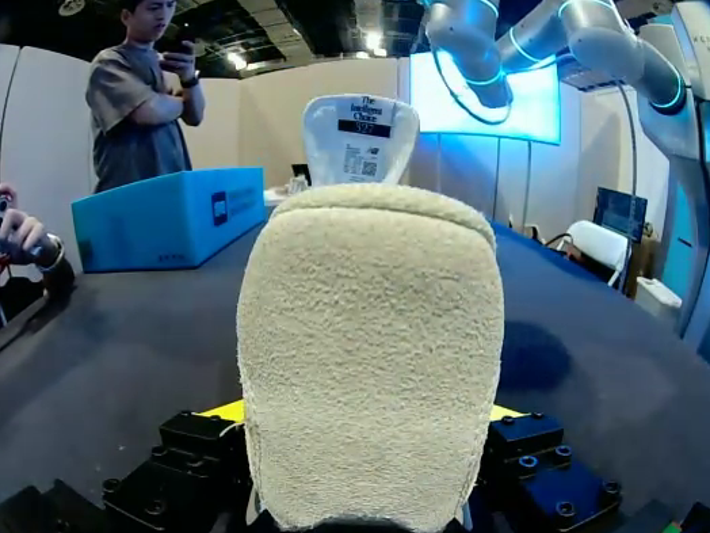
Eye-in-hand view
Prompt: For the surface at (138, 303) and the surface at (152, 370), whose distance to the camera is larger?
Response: surface at (138, 303)

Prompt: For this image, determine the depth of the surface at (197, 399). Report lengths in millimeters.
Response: 146

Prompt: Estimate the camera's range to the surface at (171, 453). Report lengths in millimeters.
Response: 52

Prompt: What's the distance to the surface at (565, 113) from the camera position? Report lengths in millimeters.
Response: 1669

